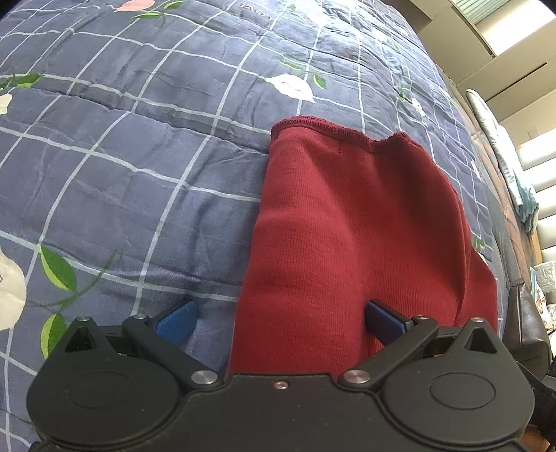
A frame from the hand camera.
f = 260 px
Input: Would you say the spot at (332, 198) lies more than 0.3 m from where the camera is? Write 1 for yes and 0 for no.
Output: 0
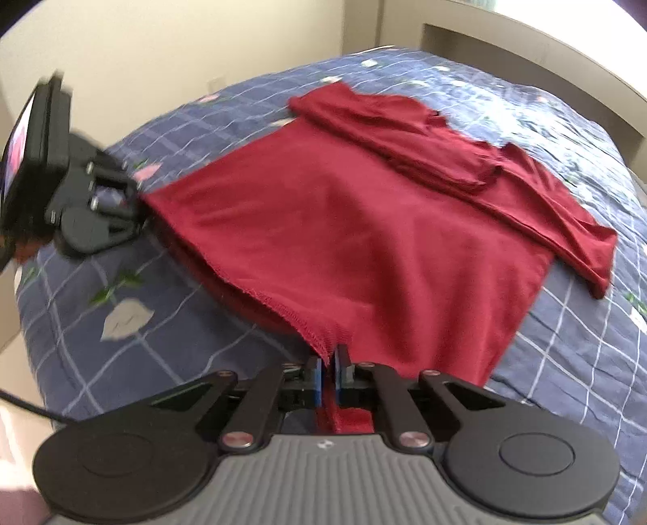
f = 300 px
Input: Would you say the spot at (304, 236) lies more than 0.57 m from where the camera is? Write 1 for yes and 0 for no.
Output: 0
